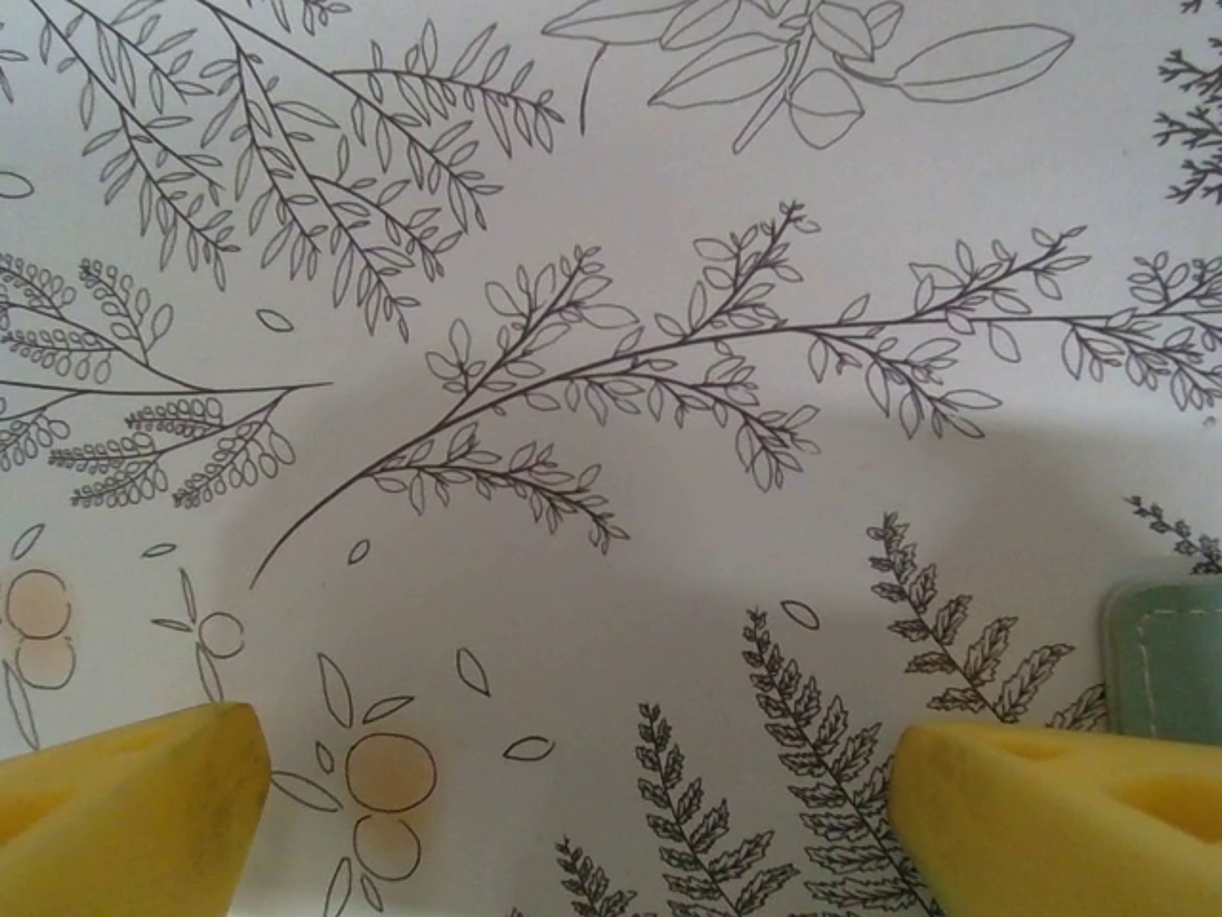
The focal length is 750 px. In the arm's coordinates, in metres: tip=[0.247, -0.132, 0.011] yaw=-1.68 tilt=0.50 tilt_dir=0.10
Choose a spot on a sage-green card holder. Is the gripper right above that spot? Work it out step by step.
Sage-green card holder: pixel (1159, 625)
Spot straight below the gripper: (632, 730)
Error right in the image ≈ 0.063 m
Error up in the image ≈ 0.014 m
Image right, in the arm's axes = (cos(yaw), sin(yaw)) = (cos(-1.68), sin(-1.68)) = (-0.109, -0.994)
Image up, in the arm's axes = (-sin(yaw), cos(yaw)) = (0.994, -0.109)
Move = error right × image right + error up × image up = 0.063 × (-0.109, -0.994) + 0.014 × (0.994, -0.109) = (0.007, -0.064) m
Goal = tip + move = (0.247, -0.132) + (0.007, -0.064) = (0.254, -0.196) m
Length of the move = √(0.007² + (-0.064)²) = 0.064 m
Lined up (within 0.02 m)? 0.064 ≥ 0.02, so no
